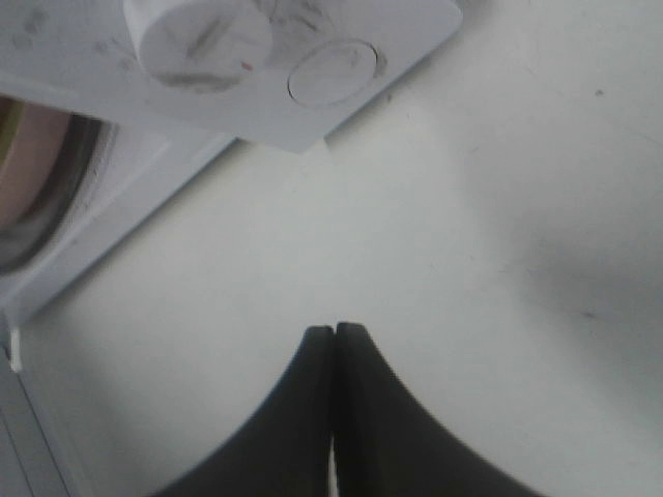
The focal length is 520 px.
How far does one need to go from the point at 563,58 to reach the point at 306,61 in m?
0.094

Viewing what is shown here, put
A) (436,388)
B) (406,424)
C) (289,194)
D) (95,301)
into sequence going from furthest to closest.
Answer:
(95,301)
(289,194)
(436,388)
(406,424)

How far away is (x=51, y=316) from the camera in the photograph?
41.2cm

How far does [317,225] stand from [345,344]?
0.506ft

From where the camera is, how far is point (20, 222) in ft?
1.039

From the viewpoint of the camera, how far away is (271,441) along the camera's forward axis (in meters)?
0.072

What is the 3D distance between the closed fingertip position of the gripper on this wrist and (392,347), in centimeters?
10.7

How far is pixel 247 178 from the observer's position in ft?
0.954

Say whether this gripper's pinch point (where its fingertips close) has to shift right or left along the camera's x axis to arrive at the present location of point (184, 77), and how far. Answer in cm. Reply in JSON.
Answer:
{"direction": "left", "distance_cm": 4.2}

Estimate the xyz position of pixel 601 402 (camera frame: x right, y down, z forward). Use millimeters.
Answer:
(89, 57, 172)

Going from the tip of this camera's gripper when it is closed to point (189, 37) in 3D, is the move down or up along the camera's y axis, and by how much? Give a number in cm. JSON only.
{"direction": "up", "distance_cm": 8.2}

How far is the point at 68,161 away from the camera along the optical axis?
299 millimetres

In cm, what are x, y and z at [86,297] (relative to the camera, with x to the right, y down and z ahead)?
(-18.0, 5.1, 38.4)

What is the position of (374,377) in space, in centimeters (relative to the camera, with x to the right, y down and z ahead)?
(0.8, 2.6, 9.1)

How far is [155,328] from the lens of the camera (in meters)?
0.328

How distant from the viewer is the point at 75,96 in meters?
0.165

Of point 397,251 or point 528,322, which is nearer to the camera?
point 528,322

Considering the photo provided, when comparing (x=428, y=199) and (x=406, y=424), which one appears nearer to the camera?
(x=406, y=424)

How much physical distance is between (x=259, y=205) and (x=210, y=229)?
4.2 cm

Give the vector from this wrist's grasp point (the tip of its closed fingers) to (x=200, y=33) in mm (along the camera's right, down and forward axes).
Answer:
(-35, -83, 17)

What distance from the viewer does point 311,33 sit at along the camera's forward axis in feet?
0.572

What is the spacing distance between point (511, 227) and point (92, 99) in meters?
0.153

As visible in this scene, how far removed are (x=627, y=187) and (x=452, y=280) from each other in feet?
0.229

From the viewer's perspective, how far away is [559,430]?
17.9 centimetres

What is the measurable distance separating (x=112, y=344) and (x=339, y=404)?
301 millimetres

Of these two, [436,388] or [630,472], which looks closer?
[630,472]

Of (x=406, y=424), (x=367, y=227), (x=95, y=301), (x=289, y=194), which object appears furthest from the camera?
(x=95, y=301)
